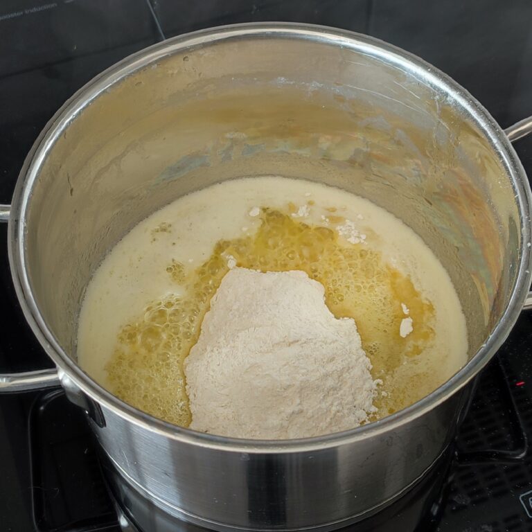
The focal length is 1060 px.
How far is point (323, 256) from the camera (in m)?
0.562
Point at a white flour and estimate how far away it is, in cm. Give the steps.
Pixel: (276, 361)
Edges: (201, 334), (373, 395)
Size in pixels = sqrt((373 - 201)^2 + (395 - 334)^2) = 182 px
True size ≈ 8.5 cm
Distance from the camera = focal length * true size / size in pixels = 1060 * 8.5 / 182 = 49.5 cm
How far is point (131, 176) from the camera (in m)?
0.553
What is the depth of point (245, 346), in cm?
50.1
